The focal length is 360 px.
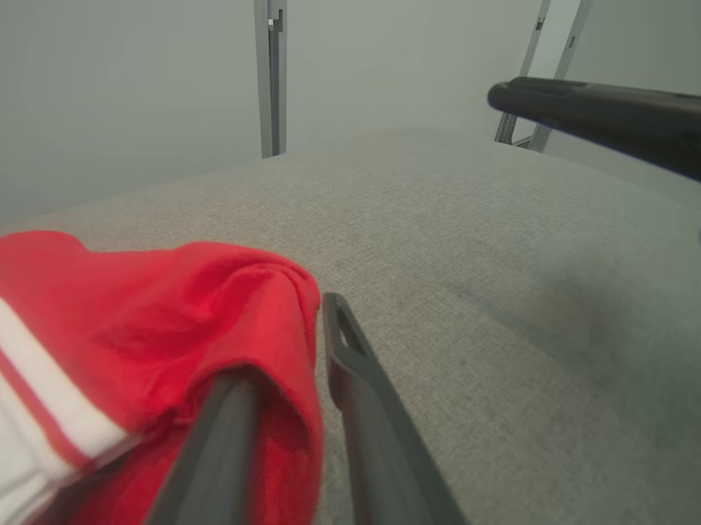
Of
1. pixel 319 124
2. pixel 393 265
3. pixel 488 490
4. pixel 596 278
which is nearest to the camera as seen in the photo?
pixel 488 490

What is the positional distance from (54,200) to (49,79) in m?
0.17

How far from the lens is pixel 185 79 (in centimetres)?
56.5

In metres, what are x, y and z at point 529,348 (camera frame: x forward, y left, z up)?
(0.215, -0.103, -0.050)

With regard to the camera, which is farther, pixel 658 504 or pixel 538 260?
pixel 538 260

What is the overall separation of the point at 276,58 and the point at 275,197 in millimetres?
481

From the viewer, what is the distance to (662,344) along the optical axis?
0.24m

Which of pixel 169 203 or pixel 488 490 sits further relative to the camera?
pixel 169 203

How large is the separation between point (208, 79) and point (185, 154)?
13.3cm

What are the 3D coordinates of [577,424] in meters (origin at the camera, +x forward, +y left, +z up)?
(0.176, -0.108, -0.077)

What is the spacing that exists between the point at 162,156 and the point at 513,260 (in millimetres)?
570

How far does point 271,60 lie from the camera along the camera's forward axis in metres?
0.67

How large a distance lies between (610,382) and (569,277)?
0.338 feet

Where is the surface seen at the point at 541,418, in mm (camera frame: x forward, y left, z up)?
(175, -90, -74)

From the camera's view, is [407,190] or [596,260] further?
[407,190]

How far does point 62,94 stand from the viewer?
449 mm

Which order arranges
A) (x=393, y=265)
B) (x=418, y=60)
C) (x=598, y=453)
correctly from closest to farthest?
(x=598, y=453)
(x=393, y=265)
(x=418, y=60)

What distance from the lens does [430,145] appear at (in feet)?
1.74

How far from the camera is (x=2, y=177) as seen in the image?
1.423ft

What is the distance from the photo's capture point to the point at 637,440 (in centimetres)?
17.8

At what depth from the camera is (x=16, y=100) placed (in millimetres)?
413

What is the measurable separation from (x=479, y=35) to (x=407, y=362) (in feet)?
3.86

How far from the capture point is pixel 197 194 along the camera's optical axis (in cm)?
31.8
